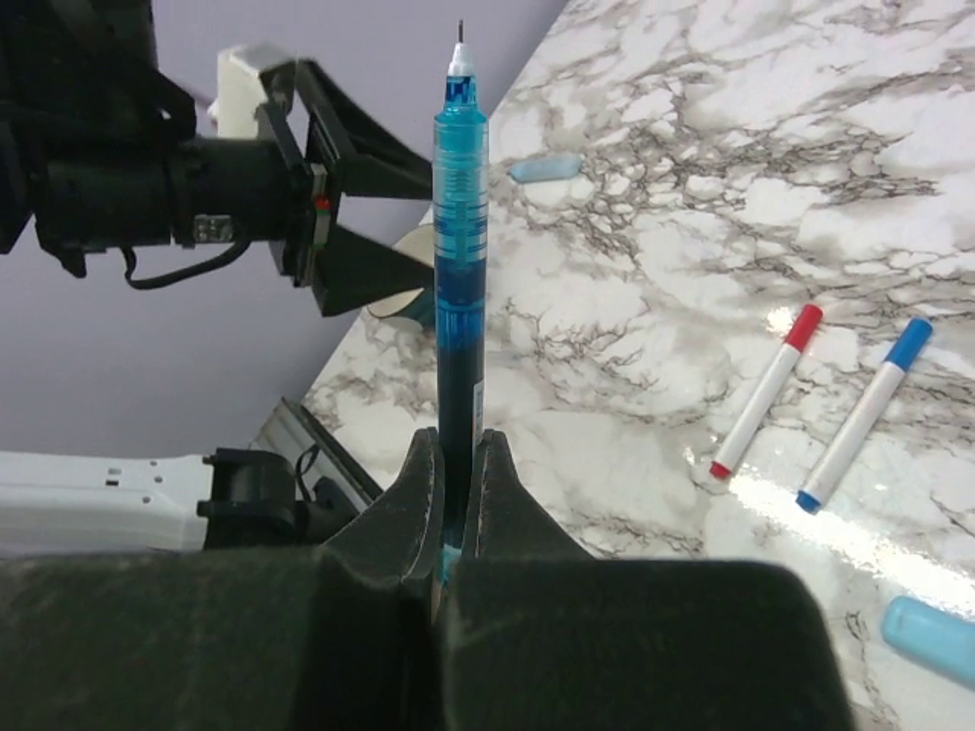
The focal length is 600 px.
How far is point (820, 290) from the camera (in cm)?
38.2
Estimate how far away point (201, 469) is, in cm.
45.8
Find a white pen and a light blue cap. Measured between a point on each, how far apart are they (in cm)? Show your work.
White pen: pixel (838, 457), depth ≈ 32.1 cm
Light blue cap: pixel (919, 328), depth ≈ 32.8 cm
Offset across the image ≈ 8.6 cm
Depth offset = 32.8 − 32.1 = 0.7 cm
Straight-line distance = √(offset across the image² + depth offset²) = √(8.6² + 0.7²) = 8.6 cm
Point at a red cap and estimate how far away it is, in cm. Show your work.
Position in the image: (808, 320)
Edge pixels: (792, 346), (817, 306)
Apparent size = √((817 − 792)² + (346 − 306)²) = 47 px
Real size ≈ 3.0 cm
Depth = focal length × real size ÷ apparent size = 600 × 3.0 ÷ 47 = 38.3 cm
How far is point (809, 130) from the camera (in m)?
0.45
